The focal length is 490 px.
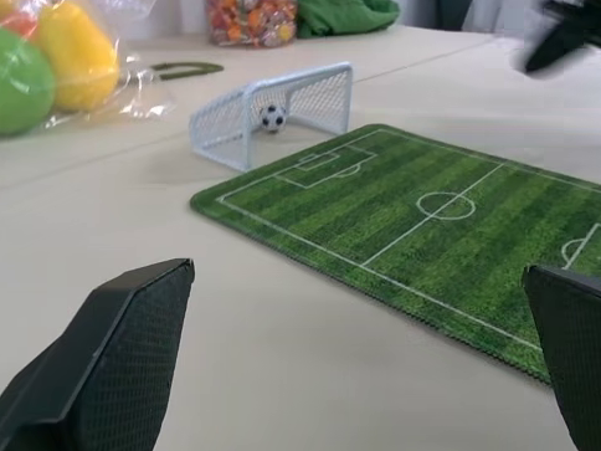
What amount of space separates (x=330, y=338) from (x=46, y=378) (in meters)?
0.134

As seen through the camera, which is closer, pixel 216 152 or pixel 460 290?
pixel 460 290

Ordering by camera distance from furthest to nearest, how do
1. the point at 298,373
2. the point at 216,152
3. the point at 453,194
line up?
the point at 216,152, the point at 453,194, the point at 298,373

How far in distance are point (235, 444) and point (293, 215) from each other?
14.5 cm

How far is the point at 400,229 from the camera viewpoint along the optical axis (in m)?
0.256

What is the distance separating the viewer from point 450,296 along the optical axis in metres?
0.205

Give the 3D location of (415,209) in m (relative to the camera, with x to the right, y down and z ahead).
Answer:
(0.065, -0.009, 0.276)

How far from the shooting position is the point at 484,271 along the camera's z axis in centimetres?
22.1

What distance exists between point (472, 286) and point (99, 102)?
0.354 meters

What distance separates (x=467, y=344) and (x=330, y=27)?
0.726 m

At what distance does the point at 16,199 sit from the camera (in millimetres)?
289

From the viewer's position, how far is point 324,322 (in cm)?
19.4

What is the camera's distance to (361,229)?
0.839 ft

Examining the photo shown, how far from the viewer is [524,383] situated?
0.163 metres

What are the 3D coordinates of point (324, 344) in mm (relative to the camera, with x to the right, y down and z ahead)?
(9, 45, 183)

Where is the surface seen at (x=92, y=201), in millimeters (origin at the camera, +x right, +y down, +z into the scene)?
(-120, -13, 287)

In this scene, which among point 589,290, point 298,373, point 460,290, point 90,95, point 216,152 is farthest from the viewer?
point 90,95

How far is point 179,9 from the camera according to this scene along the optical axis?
81.5cm

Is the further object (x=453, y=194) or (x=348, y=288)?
(x=453, y=194)

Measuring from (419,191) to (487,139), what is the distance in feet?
0.407

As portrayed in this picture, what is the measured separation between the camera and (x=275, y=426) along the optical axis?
0.491ft

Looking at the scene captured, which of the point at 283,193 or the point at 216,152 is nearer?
the point at 283,193

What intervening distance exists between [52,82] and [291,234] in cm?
25.3
